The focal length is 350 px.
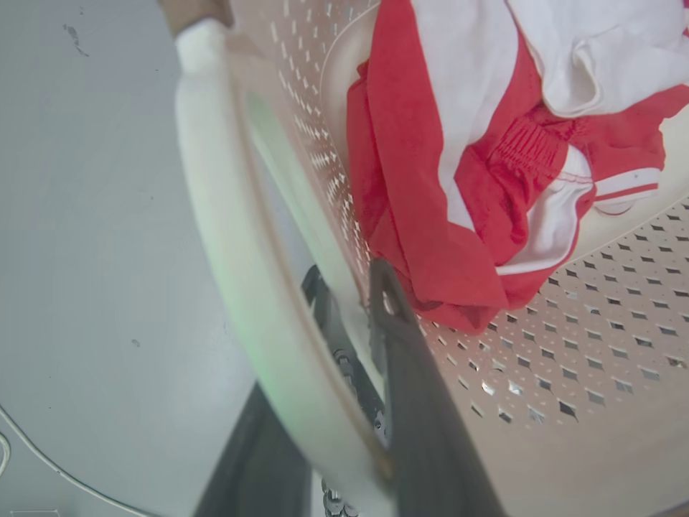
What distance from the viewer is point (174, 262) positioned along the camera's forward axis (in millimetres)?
444

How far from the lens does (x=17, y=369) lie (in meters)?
0.464

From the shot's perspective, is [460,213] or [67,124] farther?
[67,124]

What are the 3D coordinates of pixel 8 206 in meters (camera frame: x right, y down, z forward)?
(-0.396, -0.061, 0.412)

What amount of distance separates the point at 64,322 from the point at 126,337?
0.077 metres

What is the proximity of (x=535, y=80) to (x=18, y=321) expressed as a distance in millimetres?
603

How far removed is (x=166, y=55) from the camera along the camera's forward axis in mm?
382

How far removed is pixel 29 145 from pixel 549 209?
52.5cm

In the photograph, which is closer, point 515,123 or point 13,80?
point 515,123

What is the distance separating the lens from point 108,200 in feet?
1.378

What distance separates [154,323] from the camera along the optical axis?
1.521 feet

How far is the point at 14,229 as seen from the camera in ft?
1.375

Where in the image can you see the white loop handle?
(224, 214)

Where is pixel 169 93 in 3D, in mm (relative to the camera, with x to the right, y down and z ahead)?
(-197, -185, 392)

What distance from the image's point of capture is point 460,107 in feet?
0.485

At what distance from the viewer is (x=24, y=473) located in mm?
486

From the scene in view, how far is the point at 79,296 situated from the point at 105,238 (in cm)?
8.6

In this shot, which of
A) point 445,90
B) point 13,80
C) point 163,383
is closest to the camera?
point 445,90
